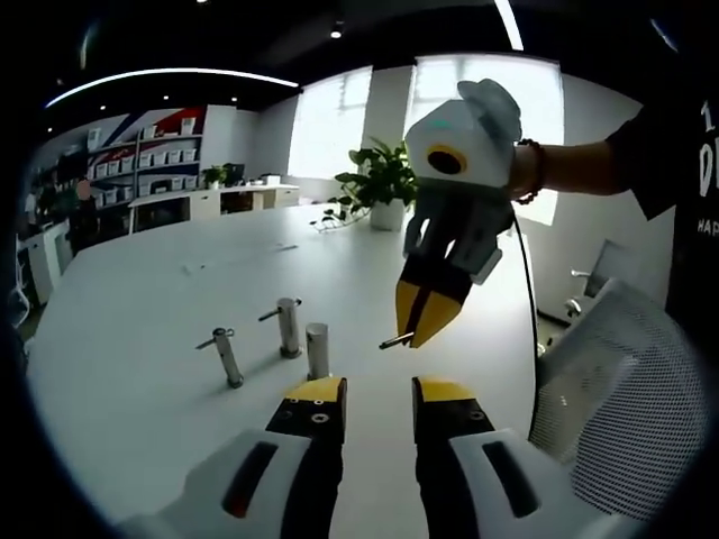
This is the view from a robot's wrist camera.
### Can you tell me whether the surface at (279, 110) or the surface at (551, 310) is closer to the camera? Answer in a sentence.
The closer one is the surface at (551, 310).

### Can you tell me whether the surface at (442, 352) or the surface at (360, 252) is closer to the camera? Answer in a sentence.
The closer one is the surface at (442, 352).

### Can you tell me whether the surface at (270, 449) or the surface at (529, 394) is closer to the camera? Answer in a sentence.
The closer one is the surface at (270, 449).

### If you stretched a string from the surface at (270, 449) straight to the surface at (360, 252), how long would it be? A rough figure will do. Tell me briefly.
approx 58 cm

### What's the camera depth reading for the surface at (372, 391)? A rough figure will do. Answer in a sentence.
The camera is 21 cm from the surface at (372, 391).

